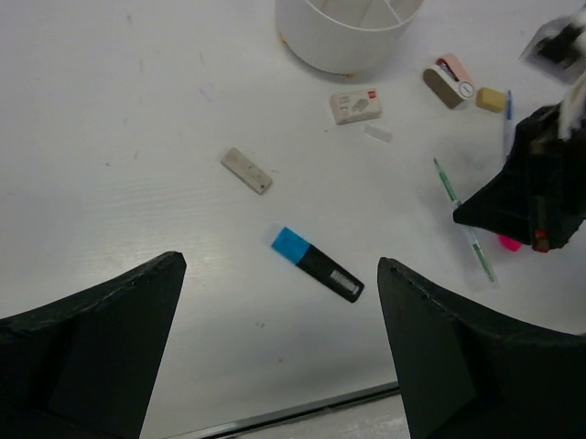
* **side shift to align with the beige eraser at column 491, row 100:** 251mm to the right
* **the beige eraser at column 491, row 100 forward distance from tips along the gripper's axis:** 322mm
